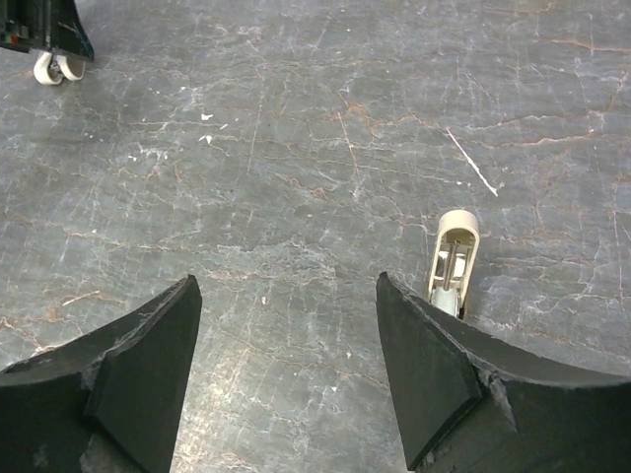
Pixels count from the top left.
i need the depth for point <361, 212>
Roughly 32.7cm.
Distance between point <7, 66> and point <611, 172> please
My estimate is 59.2cm.
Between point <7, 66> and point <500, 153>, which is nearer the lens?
Point <500, 153> is closest.
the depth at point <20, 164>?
About 40.1cm from the camera.
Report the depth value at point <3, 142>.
I'd say 41.5cm.
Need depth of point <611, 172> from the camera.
Roughly 31.0cm from the viewpoint.
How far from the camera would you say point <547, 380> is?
Roughly 6.4cm from the viewpoint.
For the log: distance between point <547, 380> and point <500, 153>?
About 29.6cm, straight-line.
